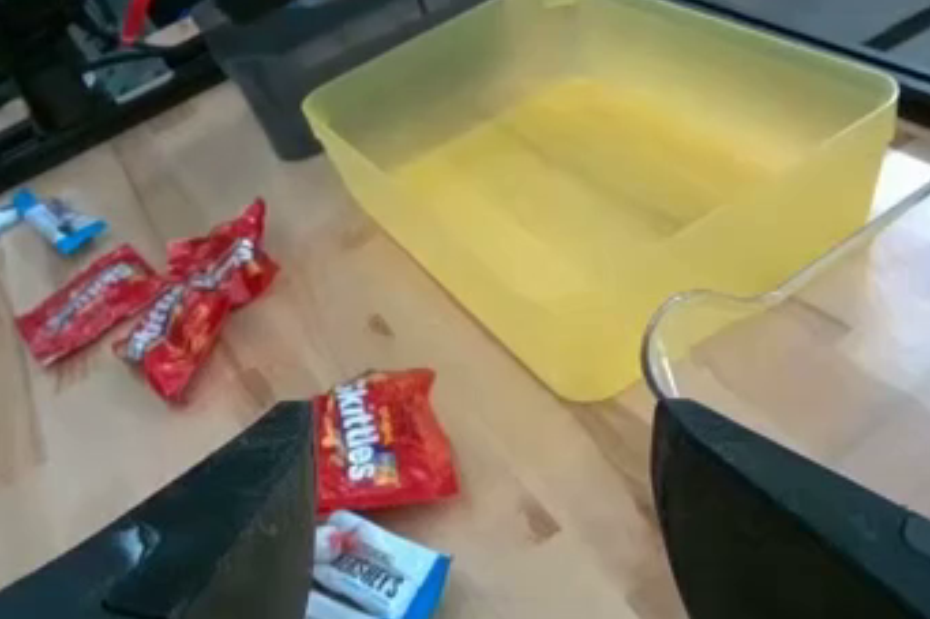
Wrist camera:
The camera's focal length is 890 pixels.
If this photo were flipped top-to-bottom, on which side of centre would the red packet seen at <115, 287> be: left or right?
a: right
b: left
b

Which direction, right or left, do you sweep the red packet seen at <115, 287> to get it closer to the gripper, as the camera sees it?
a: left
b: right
b

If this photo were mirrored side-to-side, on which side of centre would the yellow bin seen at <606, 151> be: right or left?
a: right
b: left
b

